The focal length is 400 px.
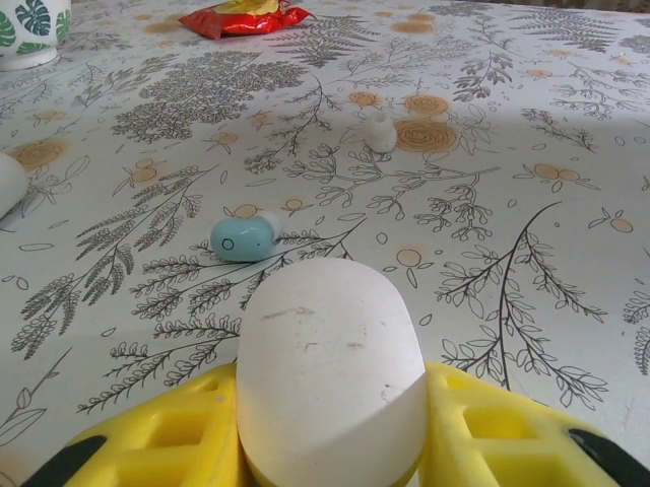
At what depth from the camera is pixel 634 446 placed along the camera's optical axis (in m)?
0.096

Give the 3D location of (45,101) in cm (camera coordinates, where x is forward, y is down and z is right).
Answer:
(25.2, -9.2, -18.2)

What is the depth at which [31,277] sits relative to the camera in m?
0.138

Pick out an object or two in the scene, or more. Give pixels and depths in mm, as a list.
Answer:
- red packet [244,15]: 342 mm
- leaf-patterned bowl [30,20]: 270 mm
- white oval pebble [330,365]: 74 mm

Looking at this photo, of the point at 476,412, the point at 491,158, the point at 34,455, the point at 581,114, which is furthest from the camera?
the point at 581,114

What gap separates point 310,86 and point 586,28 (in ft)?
0.939

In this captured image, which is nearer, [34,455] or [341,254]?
[34,455]

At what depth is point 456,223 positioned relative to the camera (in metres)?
0.159

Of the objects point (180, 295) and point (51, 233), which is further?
point (51, 233)

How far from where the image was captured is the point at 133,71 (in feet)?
0.958

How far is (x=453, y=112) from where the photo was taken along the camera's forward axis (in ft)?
0.774

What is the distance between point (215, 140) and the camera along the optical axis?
0.211m

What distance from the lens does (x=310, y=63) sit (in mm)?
300

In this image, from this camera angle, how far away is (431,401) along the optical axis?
2.88 inches

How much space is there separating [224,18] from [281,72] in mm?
107

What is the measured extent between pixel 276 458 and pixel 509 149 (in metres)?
0.190

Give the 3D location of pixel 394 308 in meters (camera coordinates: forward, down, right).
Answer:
(0.089, 0.015, 0.015)

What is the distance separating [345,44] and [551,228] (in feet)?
0.831
